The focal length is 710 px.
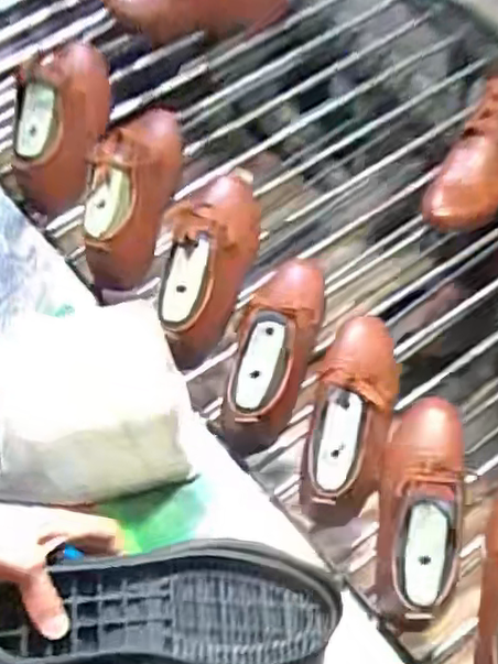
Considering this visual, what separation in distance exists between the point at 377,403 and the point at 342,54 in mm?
749

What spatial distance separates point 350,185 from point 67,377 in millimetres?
782

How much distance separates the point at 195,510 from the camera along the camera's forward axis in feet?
2.669

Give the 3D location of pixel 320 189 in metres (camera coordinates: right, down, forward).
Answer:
(0.146, -0.258, 1.532)

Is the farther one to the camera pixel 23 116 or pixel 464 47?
pixel 464 47

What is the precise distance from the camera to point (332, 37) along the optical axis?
1339 millimetres

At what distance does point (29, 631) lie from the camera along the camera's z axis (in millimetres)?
541

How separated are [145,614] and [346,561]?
0.304m

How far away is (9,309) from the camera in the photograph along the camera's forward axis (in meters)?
1.011

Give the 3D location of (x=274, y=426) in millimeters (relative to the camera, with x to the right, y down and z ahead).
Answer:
(35, 134, 955)

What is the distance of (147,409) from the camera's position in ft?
2.343

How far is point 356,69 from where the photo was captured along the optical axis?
1335mm

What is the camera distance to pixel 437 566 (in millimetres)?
674

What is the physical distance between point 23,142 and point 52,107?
6.3cm

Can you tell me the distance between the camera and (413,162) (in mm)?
1349

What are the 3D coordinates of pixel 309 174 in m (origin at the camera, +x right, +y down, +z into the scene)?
(0.123, -0.285, 1.526)

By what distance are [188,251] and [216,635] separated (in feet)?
1.679

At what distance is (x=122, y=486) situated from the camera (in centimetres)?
79.4

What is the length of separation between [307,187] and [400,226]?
0.211 m
